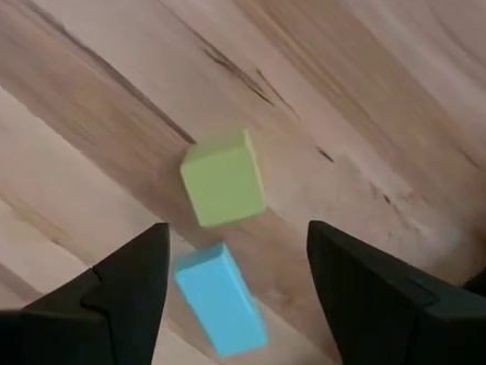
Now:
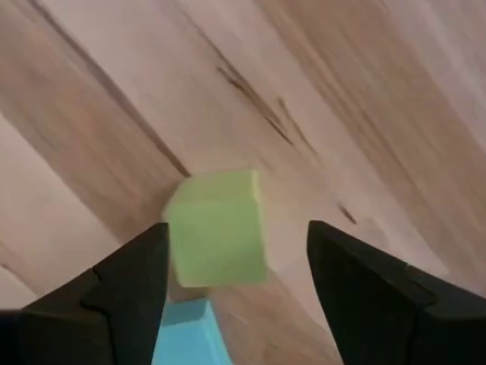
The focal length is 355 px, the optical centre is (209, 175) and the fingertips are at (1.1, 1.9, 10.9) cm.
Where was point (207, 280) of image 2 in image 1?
[221, 220]
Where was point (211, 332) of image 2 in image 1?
[231, 267]
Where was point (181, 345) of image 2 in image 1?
[207, 281]
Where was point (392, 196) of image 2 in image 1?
[359, 135]
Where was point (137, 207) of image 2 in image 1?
[156, 176]
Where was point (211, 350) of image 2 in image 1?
[234, 283]
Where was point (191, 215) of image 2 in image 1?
[200, 174]
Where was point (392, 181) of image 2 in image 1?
[357, 122]
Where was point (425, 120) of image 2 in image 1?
[374, 68]
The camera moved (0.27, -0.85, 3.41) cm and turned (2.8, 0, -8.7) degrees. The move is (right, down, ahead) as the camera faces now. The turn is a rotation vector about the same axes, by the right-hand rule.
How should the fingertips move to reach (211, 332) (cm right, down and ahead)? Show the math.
In image 1: (231, 267)
Lens distortion: small
With the camera's turn undone = (231, 267) rotated by (-2.8, 0, 8.7) degrees = (216, 288)
Disparity in y = 288 - 332 = -44 px
Pixels from centre = 288 - 175 = 113 px
Depth = (focal length * move down - pixels from centre * move ahead) / disparity = (355 * (-0.85) - 113 * 3.41) / (-44) = (-301.75 - 385.33) / (-44) = -687.08 / (-44) = 15.6 cm
Right of the camera = (x - centre x) * depth / focal length = (211 - 209) * 15.6 / 355 = 0.1 cm
Down from the camera = (y - centre y) * depth / focal length = (332 - 175) * 15.6 / 355 = 6.9 cm
From the fingertips = (right, down, depth) - fingertips = (0.1, 6.9, 15.6) - (1.1, 1.9, 10.9) = (-1.0, 5.0, 4.7) cm
Between the fingers? no
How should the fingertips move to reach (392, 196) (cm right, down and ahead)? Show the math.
In image 1: (359, 135)
Lens distortion: small
With the camera's turn undone = (359, 135) rotated by (-2.8, 0, 8.7) degrees = (362, 175)
Disparity in x = 362 - 392 = -30 px
Pixels from centre = 362 - 209 = 153 px
Depth = (focal length * move right - pixels from centre * move ahead) / disparity = (355 * 0.27 - 153 * 3.41) / (-30) = (95.85 - 521.73) / (-30) = -425.88 / (-30) = 14.2 cm
Right of the camera = (x - centre x) * depth / focal length = (392 - 209) * 14.2 / 355 = 7.3 cm
Down from the camera = (y - centre y) * depth / focal length = (196 - 175) * 14.2 / 355 = 0.8 cm
From the fingertips = (right, down, depth) - fingertips = (7.3, 0.8, 14.2) - (1.1, 1.9, 10.9) = (6.2, -1.1, 3.3) cm
Between the fingers? no
